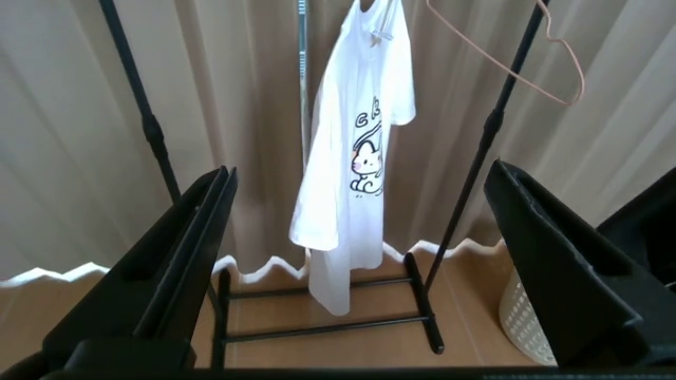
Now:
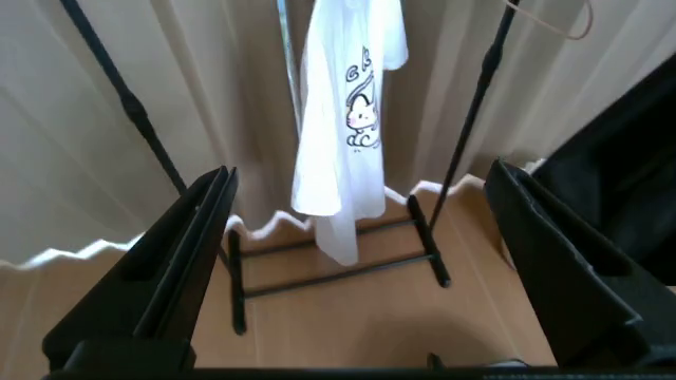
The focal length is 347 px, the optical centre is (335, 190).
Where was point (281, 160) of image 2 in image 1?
[284, 202]
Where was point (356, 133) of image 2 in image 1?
[360, 178]
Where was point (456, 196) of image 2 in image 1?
[454, 260]
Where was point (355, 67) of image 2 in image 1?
[365, 114]
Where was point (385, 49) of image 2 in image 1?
[394, 104]
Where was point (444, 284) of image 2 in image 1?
[437, 350]
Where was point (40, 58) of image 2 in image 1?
[76, 79]
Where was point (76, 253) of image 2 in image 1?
[62, 275]
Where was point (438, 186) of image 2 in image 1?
[436, 247]
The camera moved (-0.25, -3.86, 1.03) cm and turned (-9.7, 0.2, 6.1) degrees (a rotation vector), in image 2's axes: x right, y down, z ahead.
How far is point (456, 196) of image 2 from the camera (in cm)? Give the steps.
Same point in image 1: (454, 260)
Lens distortion: small
Without the rotation = (454, 260) rotated by (9.7, -0.2, -6.1) degrees = (454, 188)
Disparity in y = 188 - 196 = -8 px, too small to triangulate
Depth by eye ~ 151.6 cm
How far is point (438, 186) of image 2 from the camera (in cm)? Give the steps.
Same point in image 1: (436, 247)
Lens distortion: small
Without the rotation = (436, 247) rotated by (9.7, -0.2, -6.1) degrees = (436, 177)
Disparity in y = 177 - 186 = -9 px, too small to triangulate
Depth by eye ~ 152.9 cm
